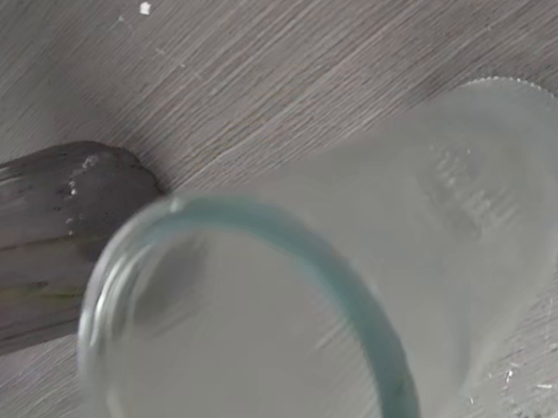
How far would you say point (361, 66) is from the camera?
30.4cm

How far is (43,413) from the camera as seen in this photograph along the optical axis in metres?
0.517

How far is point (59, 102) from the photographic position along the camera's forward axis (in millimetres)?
444

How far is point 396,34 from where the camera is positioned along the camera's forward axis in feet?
0.946

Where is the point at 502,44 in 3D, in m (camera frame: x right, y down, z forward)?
(0.105, -0.073, 0.256)

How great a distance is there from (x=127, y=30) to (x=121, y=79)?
2.9cm

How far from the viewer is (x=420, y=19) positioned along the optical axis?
0.279 meters

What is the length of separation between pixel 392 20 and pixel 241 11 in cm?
9.5

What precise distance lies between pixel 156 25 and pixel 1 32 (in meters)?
0.140

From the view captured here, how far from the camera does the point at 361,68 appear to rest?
0.304 m

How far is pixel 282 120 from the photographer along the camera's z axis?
1.116 feet

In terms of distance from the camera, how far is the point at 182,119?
0.383 m

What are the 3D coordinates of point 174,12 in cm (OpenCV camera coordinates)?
(-5.8, -11.1, 37.1)

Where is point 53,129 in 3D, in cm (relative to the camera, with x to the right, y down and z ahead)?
(-14.3, -5.4, 45.2)

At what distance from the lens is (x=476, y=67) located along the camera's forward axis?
10.47 inches
